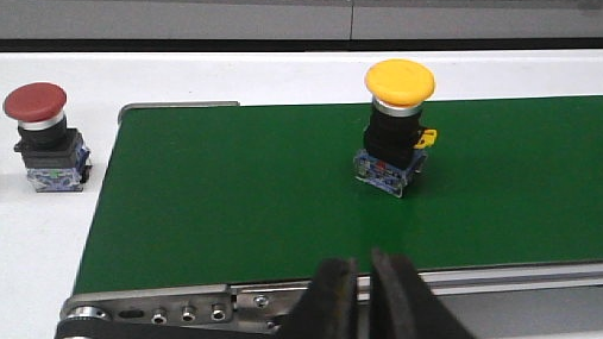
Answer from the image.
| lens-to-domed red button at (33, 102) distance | 15.3 inches |
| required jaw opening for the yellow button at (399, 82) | 1.5 inches |
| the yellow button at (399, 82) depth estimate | 12.3 inches |
